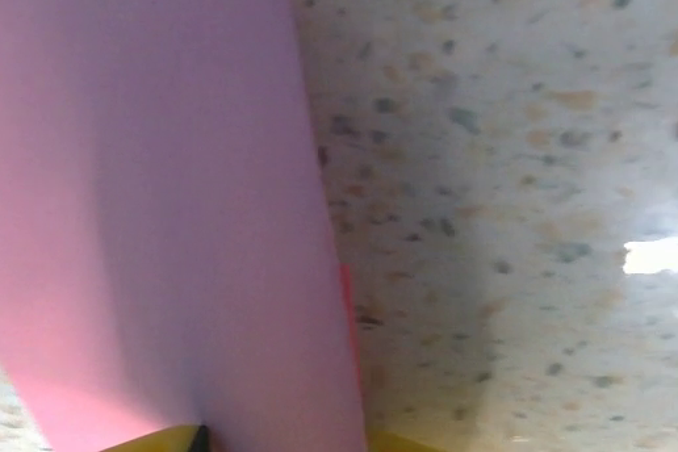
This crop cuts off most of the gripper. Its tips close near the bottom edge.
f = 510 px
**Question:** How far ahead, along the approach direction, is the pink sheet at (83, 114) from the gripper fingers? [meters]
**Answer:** 0.011 m

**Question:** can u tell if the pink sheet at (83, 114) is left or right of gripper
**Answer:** Left

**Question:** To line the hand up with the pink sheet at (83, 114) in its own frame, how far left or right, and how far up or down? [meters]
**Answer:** 0.029 m to the left, 0.058 m up

